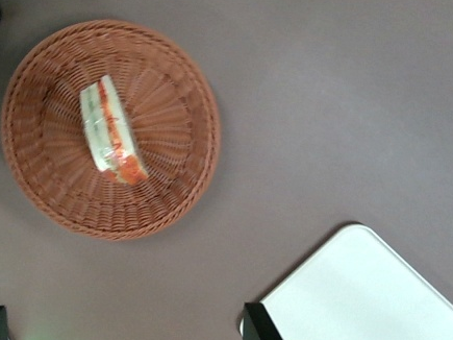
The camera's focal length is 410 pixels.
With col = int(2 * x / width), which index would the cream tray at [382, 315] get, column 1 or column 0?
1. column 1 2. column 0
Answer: 1
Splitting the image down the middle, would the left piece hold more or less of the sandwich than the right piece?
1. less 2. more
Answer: 2
